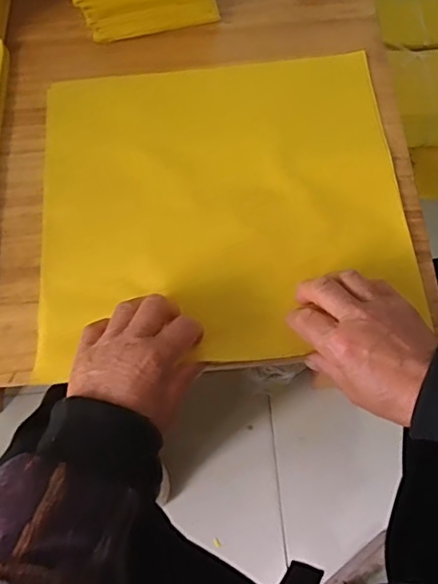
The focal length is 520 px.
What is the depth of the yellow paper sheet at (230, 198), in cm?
46.3
